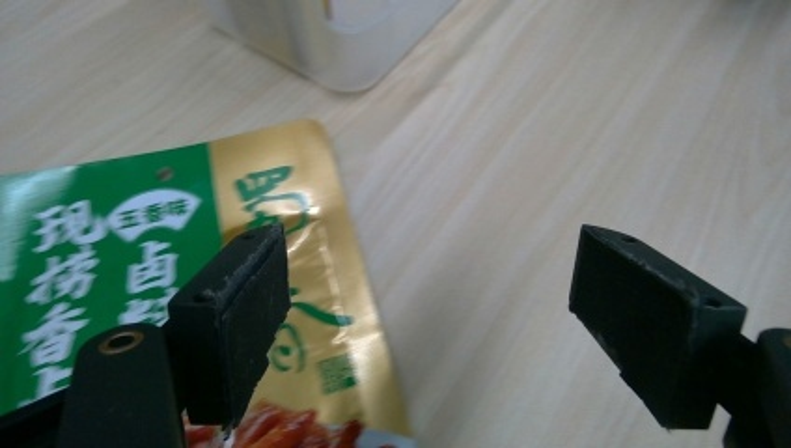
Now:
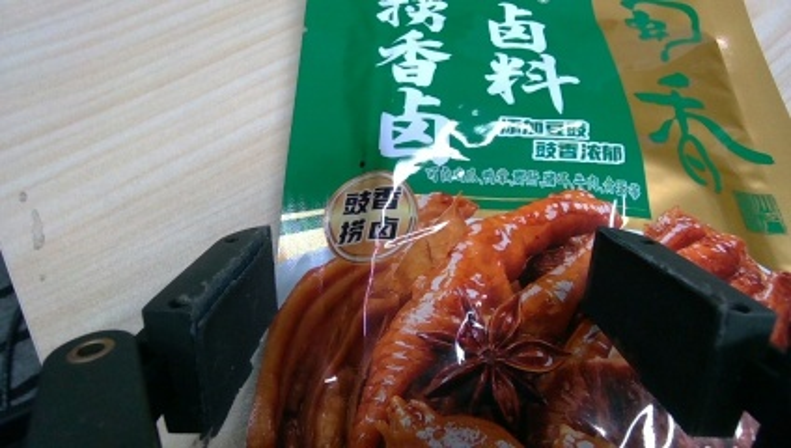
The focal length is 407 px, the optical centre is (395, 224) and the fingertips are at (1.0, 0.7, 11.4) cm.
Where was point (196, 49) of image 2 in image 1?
out of view
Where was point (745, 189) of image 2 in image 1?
[329, 355]
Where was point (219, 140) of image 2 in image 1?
out of view
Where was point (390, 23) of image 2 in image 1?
[38, 302]
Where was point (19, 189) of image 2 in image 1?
out of view
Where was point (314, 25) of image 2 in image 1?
out of view
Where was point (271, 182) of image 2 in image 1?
out of view
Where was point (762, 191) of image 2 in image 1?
[342, 351]
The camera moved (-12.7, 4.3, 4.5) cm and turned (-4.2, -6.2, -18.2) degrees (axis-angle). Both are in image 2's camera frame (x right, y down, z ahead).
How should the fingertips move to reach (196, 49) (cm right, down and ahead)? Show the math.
Match in image 1: out of view, so can't triangulate
Depth ≈ 14.3 cm
Right of the camera = (x − centre x) × depth ÷ focal length = (196 − 395) × 14.3 ÷ 407 = -7.0 cm
Down from the camera = (y − centre y) × depth ÷ focal length = (49 − 224) × 14.3 ÷ 407 = -6.1 cm
Offset = (right, down, depth) − fingertips = (-7.0, -6.1, 14.3) − (1.0, 0.7, 11.4) = (-8.0, -6.8, 2.9) cm
Between the fingers? no
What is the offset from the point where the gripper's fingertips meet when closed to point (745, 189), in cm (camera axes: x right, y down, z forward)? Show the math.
Match in image 1: (329, 355)
Lens distortion: small
Without the rotation = (329, 355) rotated by (4.2, 6.2, 18.2) degrees = (342, 302)
Parallax in x = 342 − 745 = -403 px
Pixels from centre = 342 − 395 = -53 px
Depth = (focal length × move right − pixels from centre × move ahead) ÷ parallax = (407 × (-12.7) − (-53) × 4.5) ÷ (-403) = (-5168.9 − (-238.5)) ÷ (-403) = -4930.4 ÷ (-403) = 12.2 cm
Right of the camera = (x − centre x) × depth ÷ focal length = (745 − 395) × 12.2 ÷ 407 = 10.5 cm
Down from the camera = (y − centre y) × depth ÷ focal length = (189 − 224) × 12.2 ÷ 407 = -1.0 cm
Offset = (right, down, depth) − fingertips = (10.5, -1.0, 12.2) − (1.0, 0.7, 11.4) = (9.5, -1.7, 0.8) cm
Between the fingers? no
